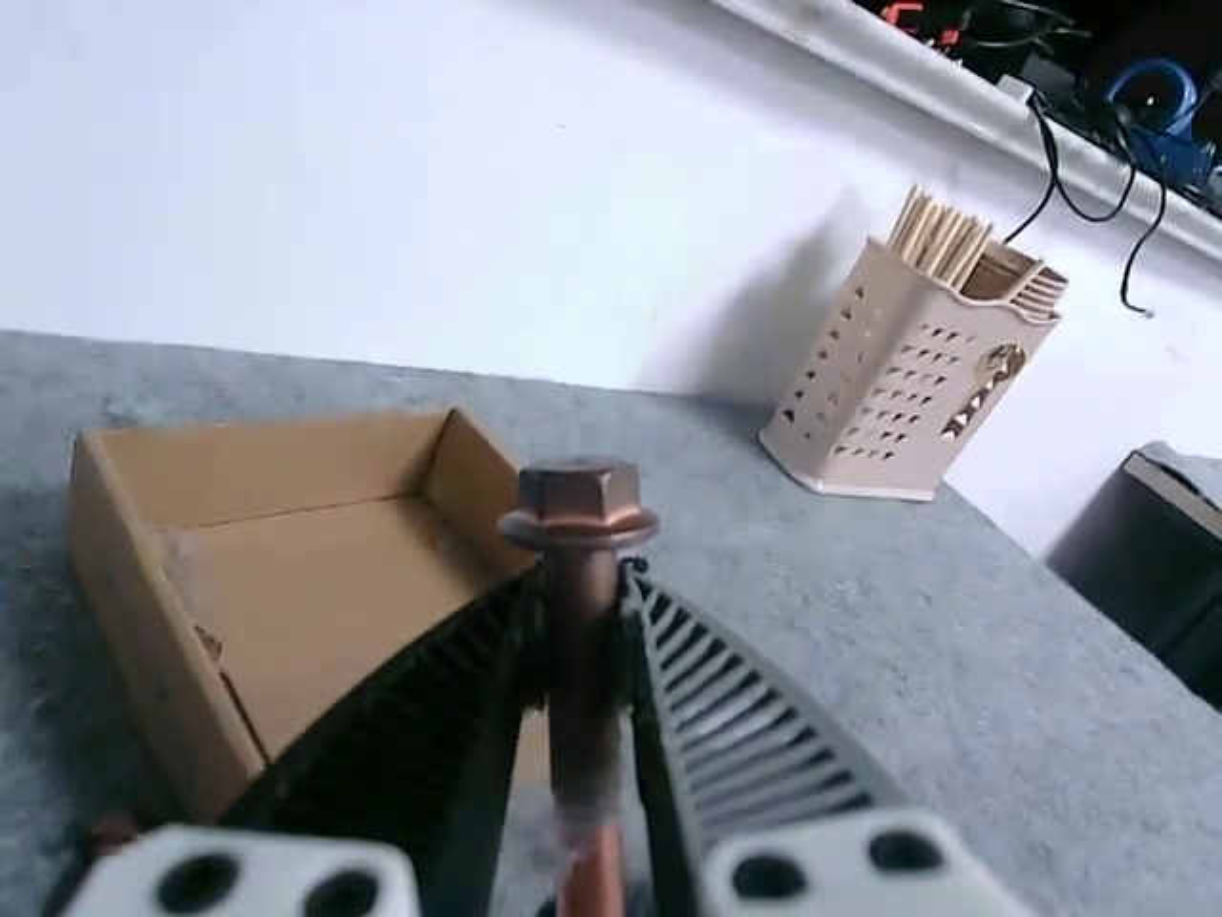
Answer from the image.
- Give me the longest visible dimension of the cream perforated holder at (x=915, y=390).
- 223 mm
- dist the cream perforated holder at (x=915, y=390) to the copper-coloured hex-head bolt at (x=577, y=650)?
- 520 mm
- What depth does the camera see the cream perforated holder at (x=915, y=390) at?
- 590 mm
